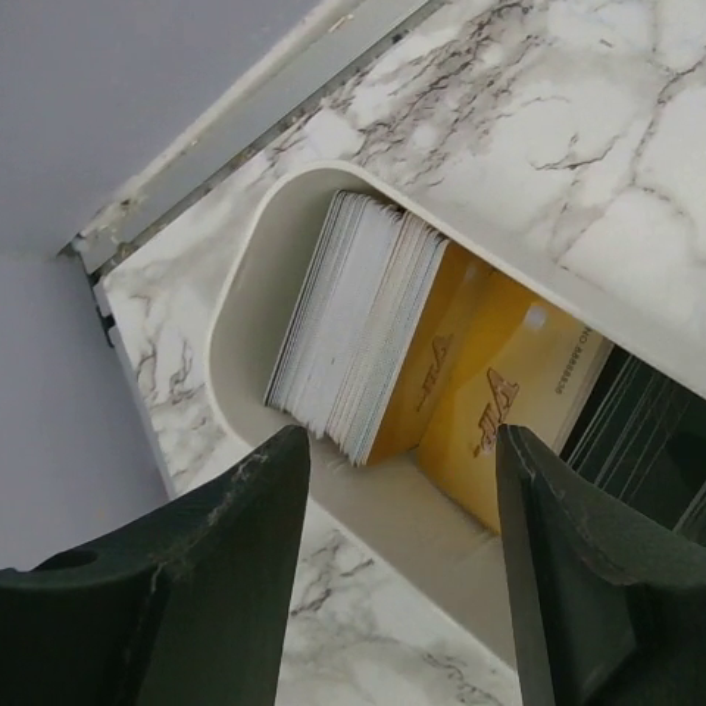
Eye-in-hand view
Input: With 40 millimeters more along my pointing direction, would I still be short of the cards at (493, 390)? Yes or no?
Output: yes
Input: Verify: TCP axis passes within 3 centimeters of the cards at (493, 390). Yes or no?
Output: no
